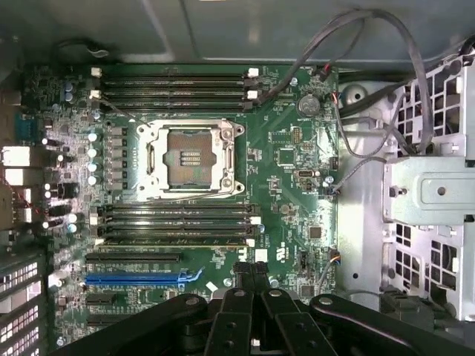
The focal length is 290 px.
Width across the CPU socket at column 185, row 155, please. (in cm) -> Looks like 9.3 centimetres.
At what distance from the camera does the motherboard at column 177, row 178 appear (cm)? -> Close to 28.2 centimetres.
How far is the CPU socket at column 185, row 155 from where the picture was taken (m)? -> 0.282 metres, roughly.
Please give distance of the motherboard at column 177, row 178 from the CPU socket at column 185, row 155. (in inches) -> roughly 0.9 inches
